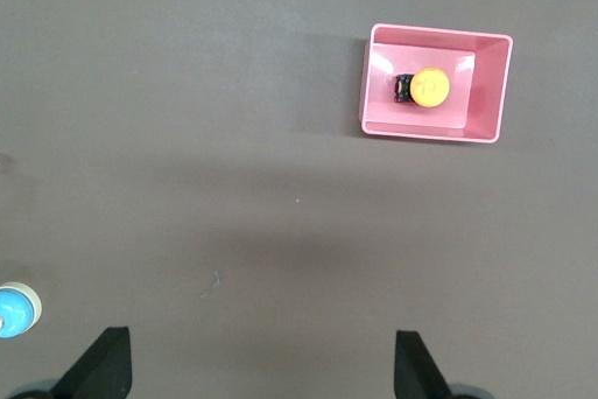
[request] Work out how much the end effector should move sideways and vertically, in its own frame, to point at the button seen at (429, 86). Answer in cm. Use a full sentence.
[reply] Aligning the claw with the button seen at (429, 86) in the gripper's frame takes 14.4 centimetres right and 11.6 centimetres up.
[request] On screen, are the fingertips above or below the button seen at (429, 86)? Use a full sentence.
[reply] The fingertips appear below the button seen at (429, 86) in the shot.
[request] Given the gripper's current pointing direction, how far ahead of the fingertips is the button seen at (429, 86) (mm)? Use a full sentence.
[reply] The approach-axis offset between the TCP and the button seen at (429, 86) is 294 millimetres.
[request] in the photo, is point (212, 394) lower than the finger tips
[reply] Yes.
